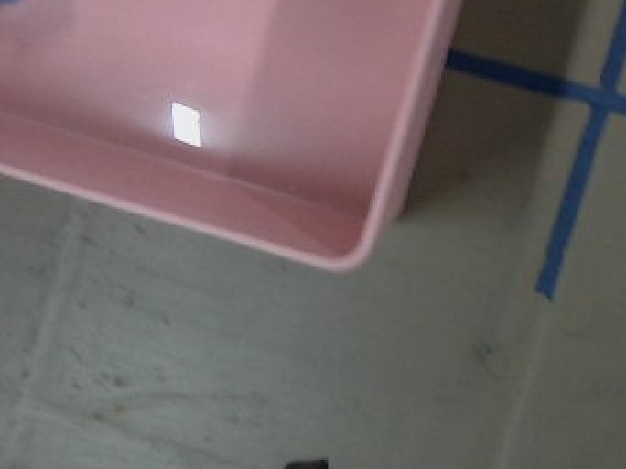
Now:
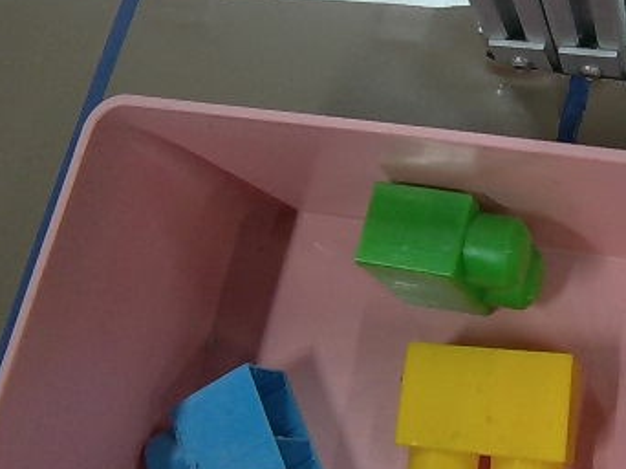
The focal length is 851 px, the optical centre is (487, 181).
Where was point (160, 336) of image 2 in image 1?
out of view
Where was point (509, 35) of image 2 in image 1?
out of view
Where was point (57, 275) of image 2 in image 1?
out of view
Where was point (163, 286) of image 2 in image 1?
out of view
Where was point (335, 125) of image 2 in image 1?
out of view
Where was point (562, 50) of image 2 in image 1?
out of view
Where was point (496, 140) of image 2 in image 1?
out of view
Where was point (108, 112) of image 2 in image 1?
out of view
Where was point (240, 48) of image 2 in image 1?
out of view
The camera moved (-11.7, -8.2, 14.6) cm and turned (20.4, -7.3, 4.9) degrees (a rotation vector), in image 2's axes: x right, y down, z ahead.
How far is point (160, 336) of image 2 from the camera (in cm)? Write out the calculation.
Same point in image 1: out of view, so can't triangulate
Estimated depth ≈ 35.0 cm
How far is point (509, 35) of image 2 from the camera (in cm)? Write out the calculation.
Same point in image 1: out of view, so can't triangulate
Estimated depth ≈ 36.3 cm
